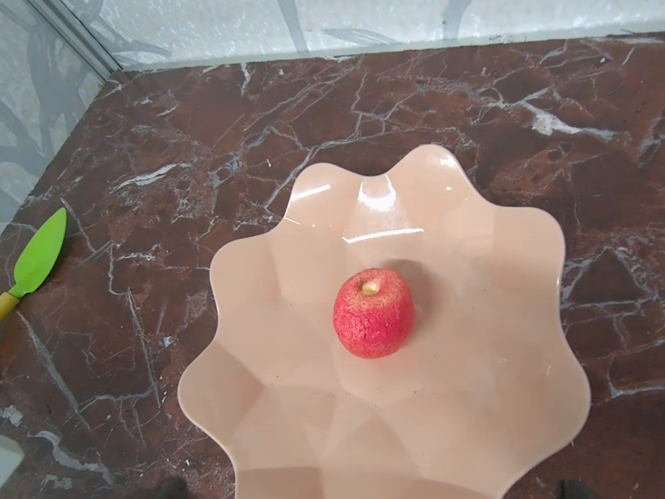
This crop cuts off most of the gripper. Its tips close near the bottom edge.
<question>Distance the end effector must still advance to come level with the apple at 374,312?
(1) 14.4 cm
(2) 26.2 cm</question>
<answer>1</answer>
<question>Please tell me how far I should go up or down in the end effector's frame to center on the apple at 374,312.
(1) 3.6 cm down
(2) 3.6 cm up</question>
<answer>1</answer>
